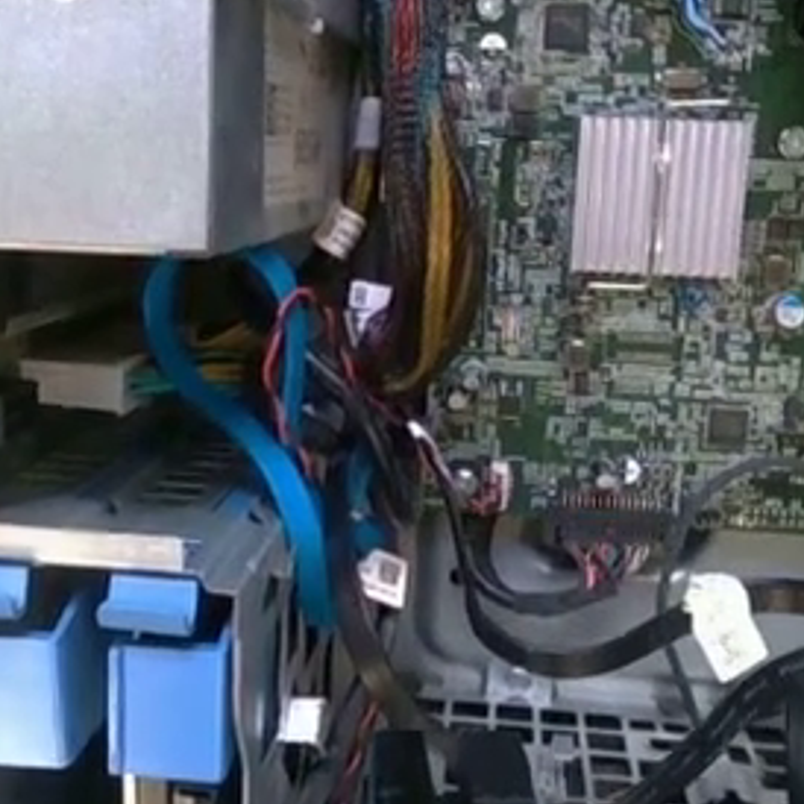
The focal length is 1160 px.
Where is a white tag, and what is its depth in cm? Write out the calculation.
Location: (717, 605)
Endpoints: (705, 575), (743, 673)
Apparent span = √((743 − 705)² + (673 − 575)²) = 105 px
Physical span ≈ 2.1 cm
Depth = focal length × physical span ÷ apparent span = 1160 × 2.1 ÷ 105 = 23.2 cm
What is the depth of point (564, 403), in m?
0.324
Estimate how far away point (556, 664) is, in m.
0.336
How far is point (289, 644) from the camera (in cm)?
25.6
